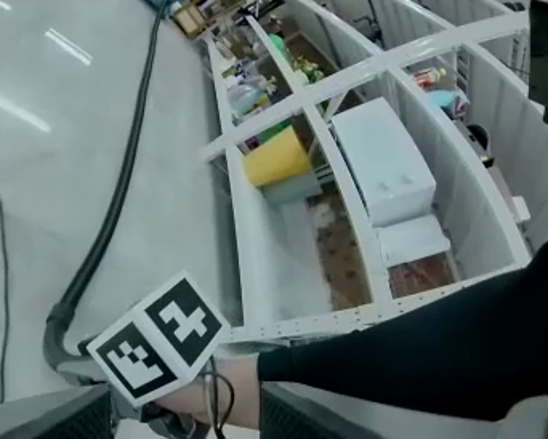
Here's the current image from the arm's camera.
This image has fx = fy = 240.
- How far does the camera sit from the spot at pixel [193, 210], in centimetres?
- roughly 102.4 centimetres
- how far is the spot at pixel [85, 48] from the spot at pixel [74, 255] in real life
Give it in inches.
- roughly 36.8 inches
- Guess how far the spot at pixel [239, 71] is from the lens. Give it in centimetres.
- roughly 183.7 centimetres
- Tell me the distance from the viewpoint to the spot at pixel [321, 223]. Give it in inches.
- roughly 66.7 inches
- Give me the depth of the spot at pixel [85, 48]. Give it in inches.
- roughly 29.1 inches
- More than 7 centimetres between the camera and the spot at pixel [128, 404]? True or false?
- true
